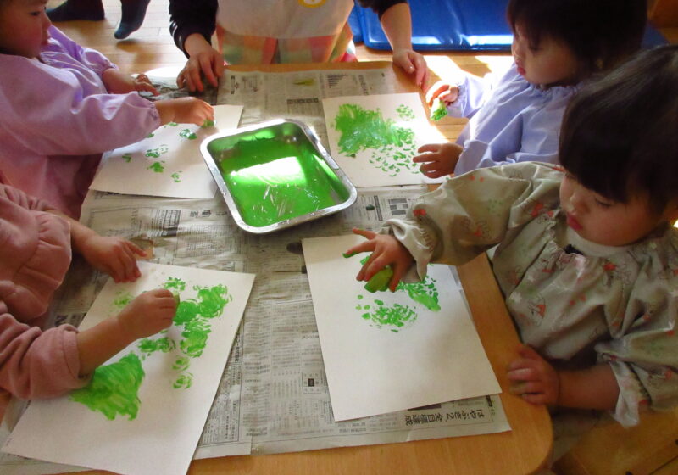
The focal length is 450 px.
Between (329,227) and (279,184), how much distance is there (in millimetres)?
156

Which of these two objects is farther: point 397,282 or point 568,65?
point 568,65

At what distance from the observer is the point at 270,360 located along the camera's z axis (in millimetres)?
633

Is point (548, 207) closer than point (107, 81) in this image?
Yes

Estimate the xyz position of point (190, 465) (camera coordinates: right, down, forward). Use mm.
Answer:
(-176, 269, 533)

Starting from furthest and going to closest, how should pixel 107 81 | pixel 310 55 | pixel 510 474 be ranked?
pixel 310 55, pixel 107 81, pixel 510 474

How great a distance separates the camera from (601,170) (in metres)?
0.53

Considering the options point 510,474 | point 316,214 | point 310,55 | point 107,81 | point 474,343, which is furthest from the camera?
point 310,55

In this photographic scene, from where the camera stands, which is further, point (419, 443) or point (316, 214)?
point (316, 214)

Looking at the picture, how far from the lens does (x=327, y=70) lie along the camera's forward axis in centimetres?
117

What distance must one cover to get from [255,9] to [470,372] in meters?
1.04

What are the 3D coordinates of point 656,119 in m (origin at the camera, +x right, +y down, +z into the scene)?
(0.34, -0.13, 0.49)

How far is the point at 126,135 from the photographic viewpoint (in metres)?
0.91

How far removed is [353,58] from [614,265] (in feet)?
3.36

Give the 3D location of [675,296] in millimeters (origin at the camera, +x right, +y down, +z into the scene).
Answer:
(416, 73, 558)

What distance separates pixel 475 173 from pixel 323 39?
2.47 ft

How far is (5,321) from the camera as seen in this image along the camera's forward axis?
23.0 inches

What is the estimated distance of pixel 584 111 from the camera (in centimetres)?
54

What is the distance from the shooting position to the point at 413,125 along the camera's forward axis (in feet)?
3.39

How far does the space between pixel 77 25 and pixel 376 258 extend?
8.56 ft

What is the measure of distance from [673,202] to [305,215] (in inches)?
20.7

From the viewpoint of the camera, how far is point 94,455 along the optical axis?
1.75ft

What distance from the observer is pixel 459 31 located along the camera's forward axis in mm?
2373
